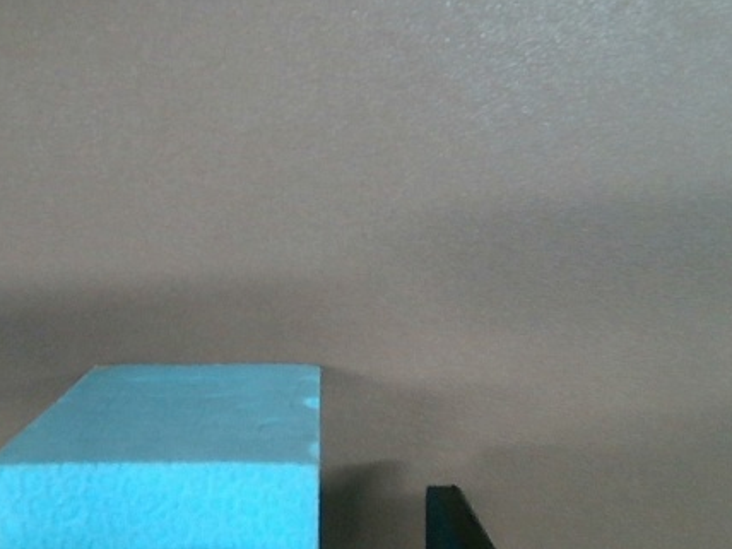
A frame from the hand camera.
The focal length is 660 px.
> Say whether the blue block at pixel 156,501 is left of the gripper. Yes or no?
yes
